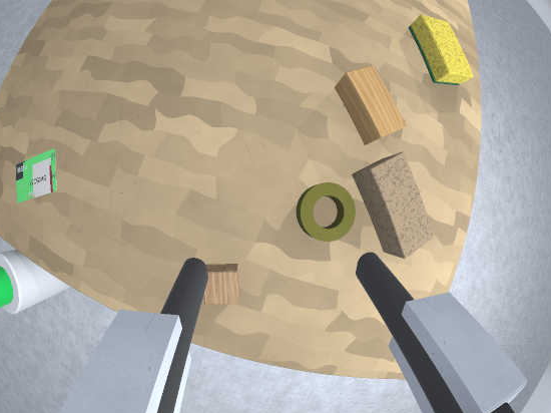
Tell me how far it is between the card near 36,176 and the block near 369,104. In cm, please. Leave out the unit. 39.8
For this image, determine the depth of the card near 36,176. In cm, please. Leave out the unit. 20.7
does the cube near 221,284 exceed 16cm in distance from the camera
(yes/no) Yes.
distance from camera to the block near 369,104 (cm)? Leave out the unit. 22.2
